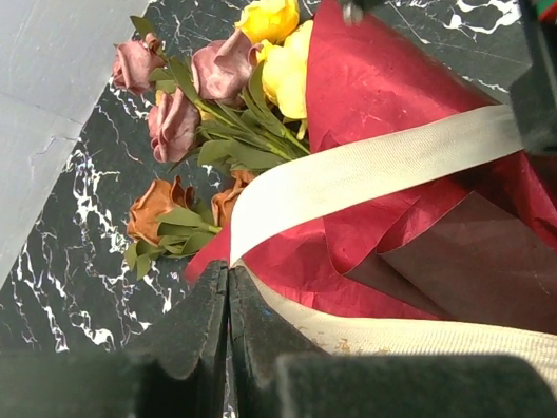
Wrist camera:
<question>what depth is point (410, 11) at
(Unit: centimeters) Return JSON.</question>
<answer>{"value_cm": 31.1}</answer>
<question>Point (35, 233) or point (410, 56): which one is farther away from the camera? Return JSON.</question>
<answer>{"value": "point (35, 233)"}</answer>
<question>Is point (170, 271) more distant from the camera than 28 centimetres? Return JSON.</question>
<answer>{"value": true}</answer>
<question>Is the camera more than 25 centimetres away from point (103, 318)? Return JSON.</question>
<answer>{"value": true}</answer>
<question>What's the camera's distance to point (437, 288)? (Unit: centimeters) Return JSON.</question>
<answer>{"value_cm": 17.1}</answer>
<question>Less than 28 centimetres from the camera: is that where point (77, 26) is? Return JSON.</question>
<answer>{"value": false}</answer>
